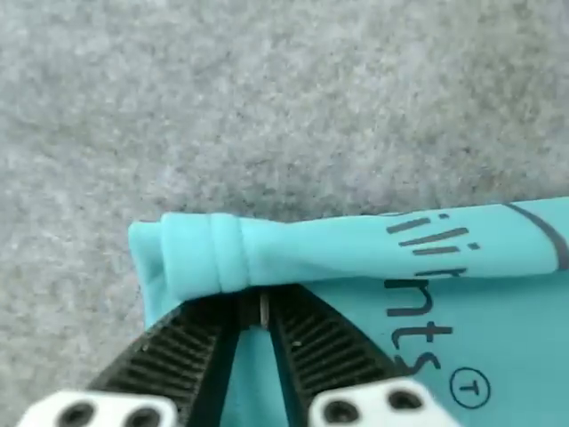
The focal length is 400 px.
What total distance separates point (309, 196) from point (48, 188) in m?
0.077

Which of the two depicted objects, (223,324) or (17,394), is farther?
(17,394)

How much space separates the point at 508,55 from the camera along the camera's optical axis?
0.385ft

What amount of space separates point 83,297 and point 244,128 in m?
0.070

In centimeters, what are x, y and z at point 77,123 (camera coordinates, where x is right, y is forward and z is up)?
(-5.7, 11.8, 2.5)

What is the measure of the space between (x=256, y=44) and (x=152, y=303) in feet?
0.263

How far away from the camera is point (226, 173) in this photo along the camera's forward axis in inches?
4.71

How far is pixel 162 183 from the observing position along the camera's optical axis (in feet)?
0.393

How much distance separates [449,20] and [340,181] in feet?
0.181

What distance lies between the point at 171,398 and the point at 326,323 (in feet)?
0.129

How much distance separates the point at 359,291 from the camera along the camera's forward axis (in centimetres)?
12.0

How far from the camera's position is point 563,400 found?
120 mm

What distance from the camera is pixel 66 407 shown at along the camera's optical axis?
0.072 metres

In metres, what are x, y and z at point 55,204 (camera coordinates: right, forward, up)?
(-0.065, 0.120, 0.002)

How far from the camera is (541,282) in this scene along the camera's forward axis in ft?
0.392

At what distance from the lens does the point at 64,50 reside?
116 mm

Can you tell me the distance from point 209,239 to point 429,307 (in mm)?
68

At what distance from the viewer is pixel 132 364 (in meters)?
0.086

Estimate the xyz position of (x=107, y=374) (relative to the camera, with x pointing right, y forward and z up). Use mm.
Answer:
(-34, 83, -33)
